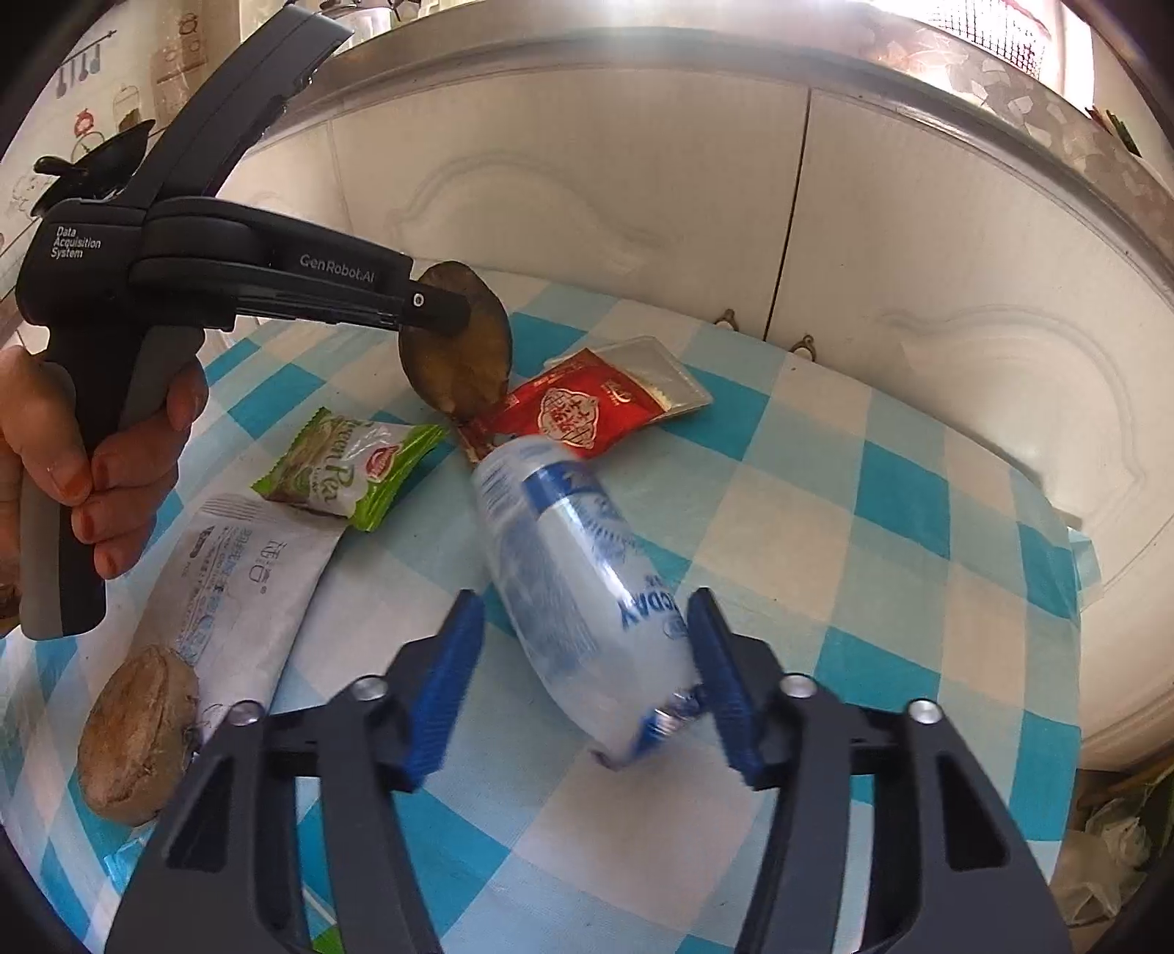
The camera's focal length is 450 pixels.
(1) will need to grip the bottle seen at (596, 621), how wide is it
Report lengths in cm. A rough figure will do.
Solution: 4 centimeters
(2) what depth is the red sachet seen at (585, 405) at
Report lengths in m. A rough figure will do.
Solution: 0.18 meters
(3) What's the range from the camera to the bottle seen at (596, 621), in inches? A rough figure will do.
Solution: 4 inches
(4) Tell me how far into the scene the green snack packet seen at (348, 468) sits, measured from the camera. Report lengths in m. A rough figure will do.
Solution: 0.16 meters
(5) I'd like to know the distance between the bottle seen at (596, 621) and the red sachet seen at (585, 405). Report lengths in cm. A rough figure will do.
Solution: 10 centimeters
